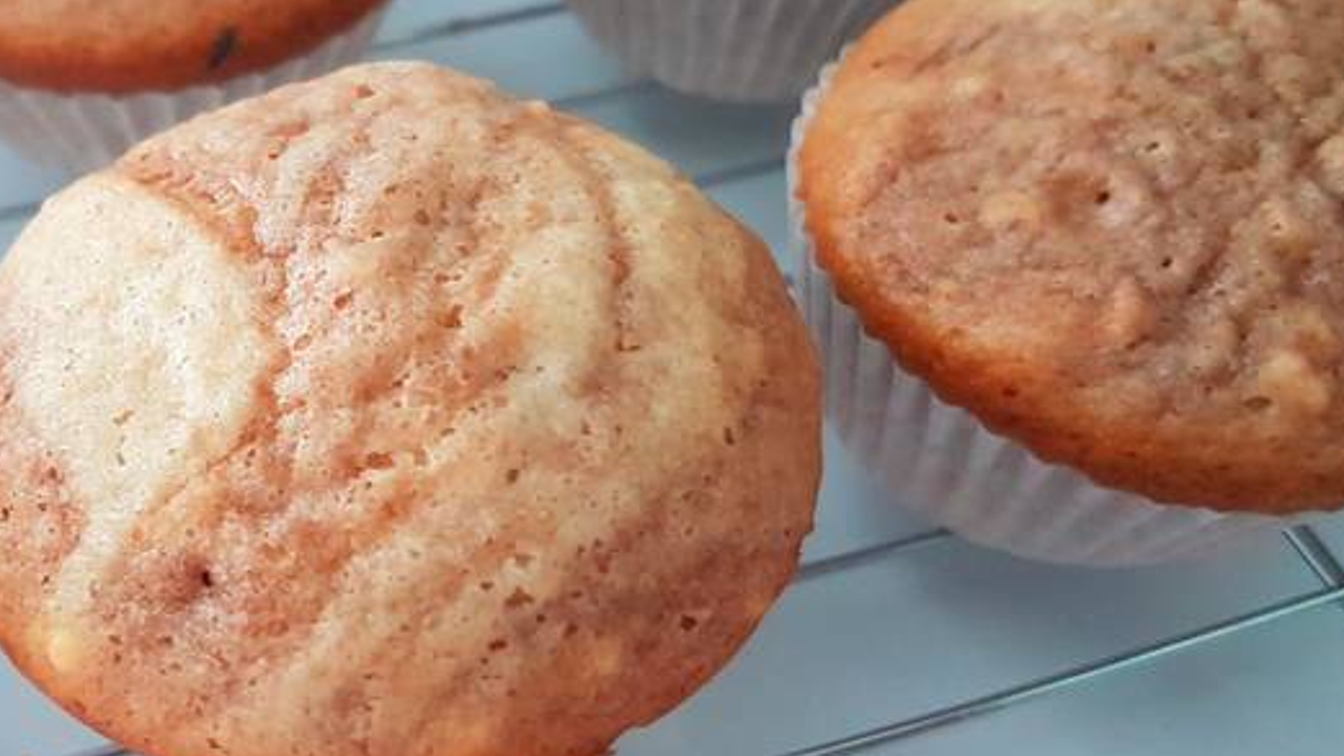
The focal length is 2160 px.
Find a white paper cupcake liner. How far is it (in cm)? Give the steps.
Pixel: (978, 455)
Opposite edges: (793, 269), (1149, 563)
Apparent size = √((1149 - 793)² + (563 - 269)²) = 462 px
Physical size ≈ 4.1 cm
Distance = focal length × physical size / apparent size = 2160 × 4.1 / 462 = 19.2 cm
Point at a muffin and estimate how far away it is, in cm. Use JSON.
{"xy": [383, 445], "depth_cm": 16.4}
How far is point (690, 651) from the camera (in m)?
0.16
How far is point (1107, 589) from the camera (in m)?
0.21
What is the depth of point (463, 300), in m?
0.17
